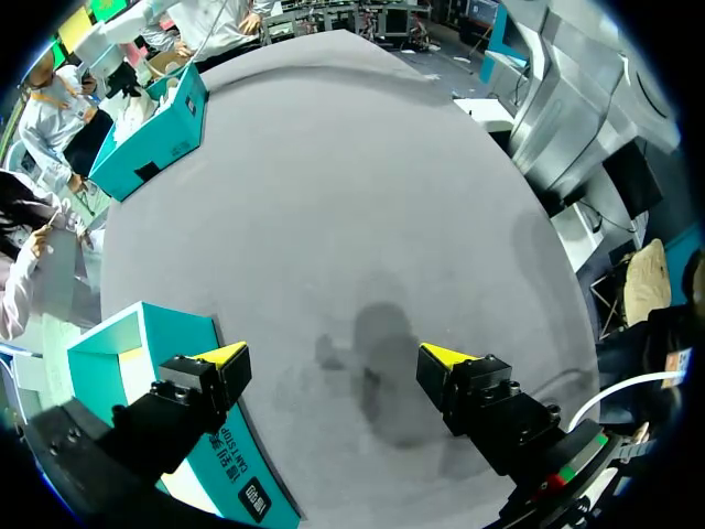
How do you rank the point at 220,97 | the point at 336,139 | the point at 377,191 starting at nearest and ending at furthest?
the point at 377,191 → the point at 336,139 → the point at 220,97

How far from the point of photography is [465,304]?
11.32 inches

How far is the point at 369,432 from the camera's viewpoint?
24.3cm

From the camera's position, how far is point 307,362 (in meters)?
0.277

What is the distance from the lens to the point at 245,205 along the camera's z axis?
353mm

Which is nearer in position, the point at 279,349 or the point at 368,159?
the point at 279,349

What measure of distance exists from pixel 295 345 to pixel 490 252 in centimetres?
31.3

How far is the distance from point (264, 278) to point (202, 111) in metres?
0.545

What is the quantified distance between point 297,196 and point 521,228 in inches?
15.14

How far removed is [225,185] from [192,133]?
19.5 cm

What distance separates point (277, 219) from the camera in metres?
0.340

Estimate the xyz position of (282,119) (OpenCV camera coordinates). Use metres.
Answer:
(-0.134, -0.310, 0.418)

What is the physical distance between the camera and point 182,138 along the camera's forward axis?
0.368 meters

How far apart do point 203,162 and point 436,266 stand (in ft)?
1.612

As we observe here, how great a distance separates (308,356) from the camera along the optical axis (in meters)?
0.279

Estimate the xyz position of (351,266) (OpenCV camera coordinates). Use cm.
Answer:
(0.9, 0.3, 31.2)

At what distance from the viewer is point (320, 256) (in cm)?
31.9

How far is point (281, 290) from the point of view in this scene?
0.307m

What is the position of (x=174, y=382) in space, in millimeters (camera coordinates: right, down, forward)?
(-60, 42, 57)

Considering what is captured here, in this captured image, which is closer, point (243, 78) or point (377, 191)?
point (377, 191)

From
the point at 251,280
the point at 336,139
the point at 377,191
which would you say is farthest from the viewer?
the point at 336,139

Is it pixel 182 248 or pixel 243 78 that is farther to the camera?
pixel 243 78

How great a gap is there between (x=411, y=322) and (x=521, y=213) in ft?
0.951
